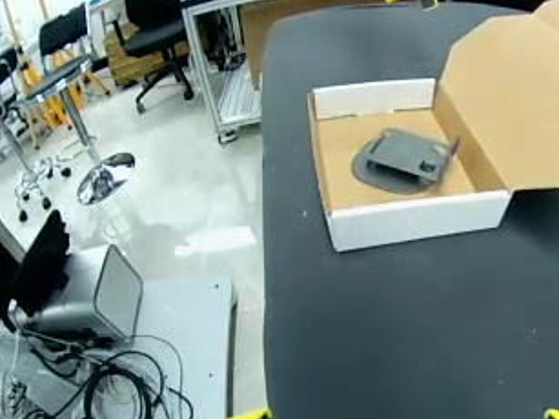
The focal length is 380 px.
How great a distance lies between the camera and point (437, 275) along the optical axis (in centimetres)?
27.0

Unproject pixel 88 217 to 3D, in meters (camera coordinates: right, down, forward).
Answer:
(-0.978, 0.001, 1.760)

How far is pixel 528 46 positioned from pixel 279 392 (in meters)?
0.38

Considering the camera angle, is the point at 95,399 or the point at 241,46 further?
the point at 241,46

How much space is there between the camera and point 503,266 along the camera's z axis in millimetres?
262

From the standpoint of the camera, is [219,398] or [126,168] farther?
[126,168]

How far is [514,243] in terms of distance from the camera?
275 millimetres

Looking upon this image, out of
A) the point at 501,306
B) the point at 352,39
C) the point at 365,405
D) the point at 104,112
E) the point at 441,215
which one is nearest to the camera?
the point at 365,405

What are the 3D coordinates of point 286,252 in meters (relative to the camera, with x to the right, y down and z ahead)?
(0.006, 0.035, 0.320)

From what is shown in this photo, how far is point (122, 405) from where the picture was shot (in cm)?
92.2

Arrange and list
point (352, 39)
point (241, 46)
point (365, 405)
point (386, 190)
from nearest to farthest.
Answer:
point (365, 405) < point (386, 190) < point (352, 39) < point (241, 46)

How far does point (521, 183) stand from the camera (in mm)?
257

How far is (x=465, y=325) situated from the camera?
0.24m

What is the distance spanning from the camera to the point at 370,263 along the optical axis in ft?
0.96

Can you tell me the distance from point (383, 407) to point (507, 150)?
0.23m

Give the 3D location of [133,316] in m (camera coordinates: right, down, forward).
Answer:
(-0.467, 0.297, 1.094)

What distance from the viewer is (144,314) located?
1.12 metres

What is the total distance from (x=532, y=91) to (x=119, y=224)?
1678mm

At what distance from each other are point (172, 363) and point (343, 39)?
0.90 meters

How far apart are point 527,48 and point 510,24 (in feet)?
0.17

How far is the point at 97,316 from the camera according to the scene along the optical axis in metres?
0.94

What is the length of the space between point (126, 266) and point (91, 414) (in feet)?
1.47
